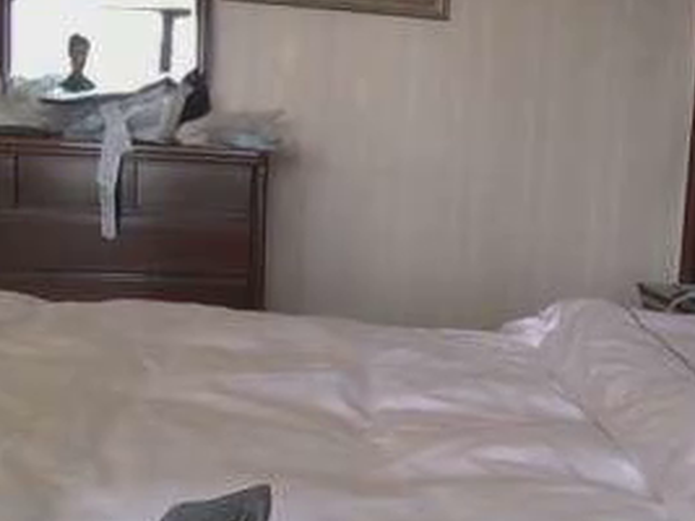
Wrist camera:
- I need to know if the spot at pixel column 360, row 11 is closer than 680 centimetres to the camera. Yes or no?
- Yes.
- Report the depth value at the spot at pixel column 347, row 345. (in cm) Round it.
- 164 centimetres.
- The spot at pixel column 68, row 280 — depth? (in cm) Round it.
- 333 centimetres.
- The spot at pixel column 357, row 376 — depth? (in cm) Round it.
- 142 centimetres.
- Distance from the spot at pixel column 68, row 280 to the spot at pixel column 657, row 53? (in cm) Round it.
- 226 centimetres.
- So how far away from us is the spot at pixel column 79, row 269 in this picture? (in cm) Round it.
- 332 centimetres.
